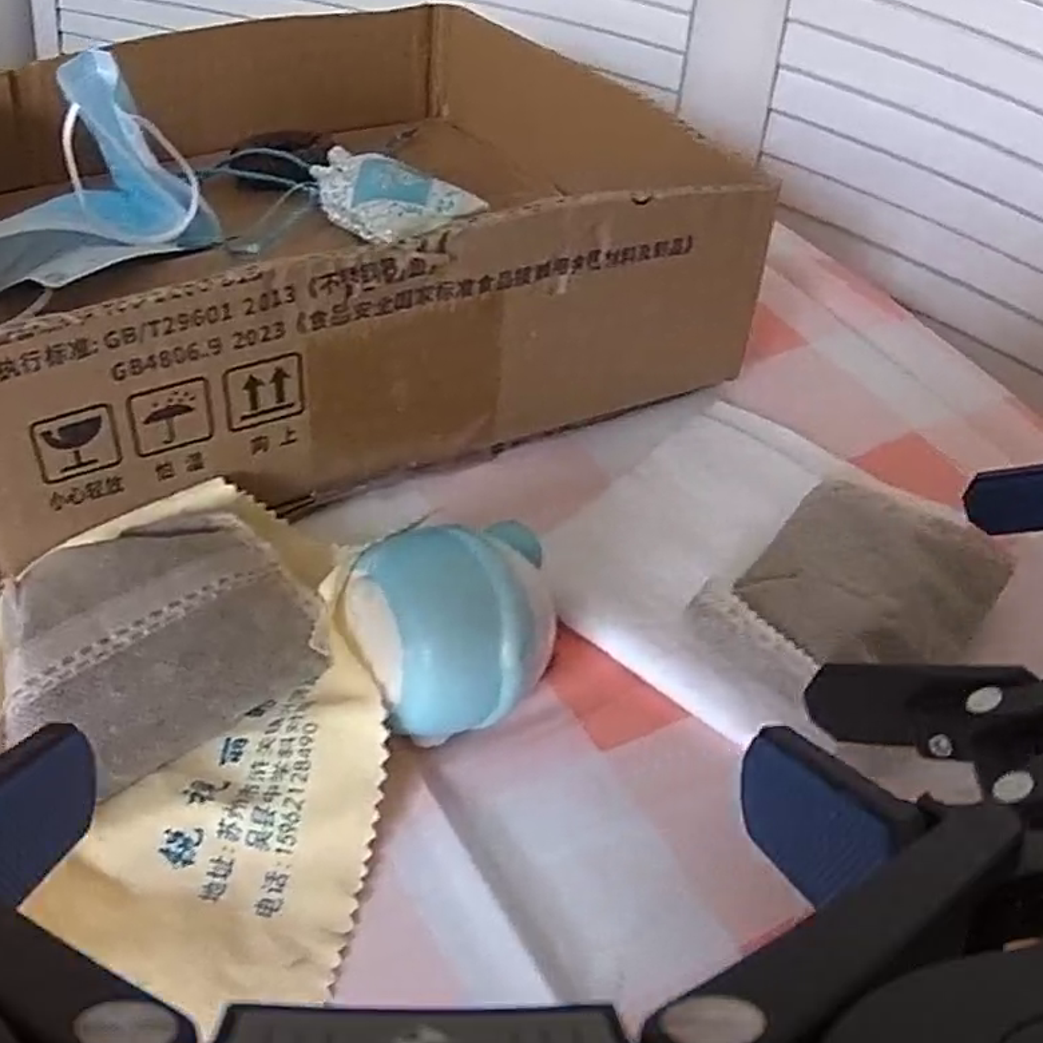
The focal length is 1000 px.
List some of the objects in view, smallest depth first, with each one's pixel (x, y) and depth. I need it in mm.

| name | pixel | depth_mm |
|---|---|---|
| light blue round toy | [453, 626] | 202 |
| gray fabric pouch | [153, 642] | 216 |
| gray fabric pouch | [857, 571] | 247 |

